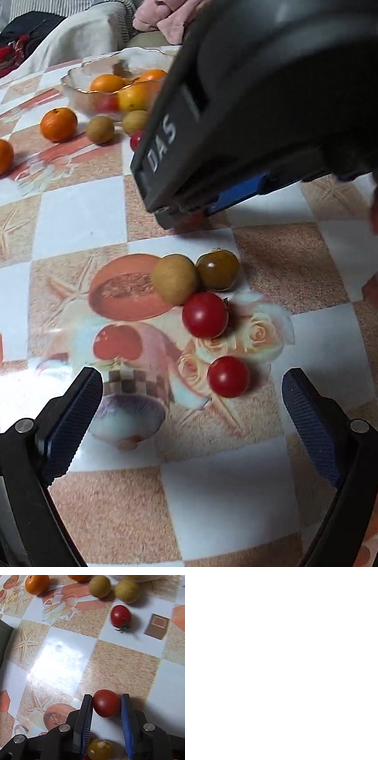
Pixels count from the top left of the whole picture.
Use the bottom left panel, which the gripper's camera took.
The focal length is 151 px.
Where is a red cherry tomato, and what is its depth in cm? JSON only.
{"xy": [106, 703], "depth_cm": 11.2}
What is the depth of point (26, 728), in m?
0.151
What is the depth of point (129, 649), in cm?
14.1
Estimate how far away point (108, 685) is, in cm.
13.8
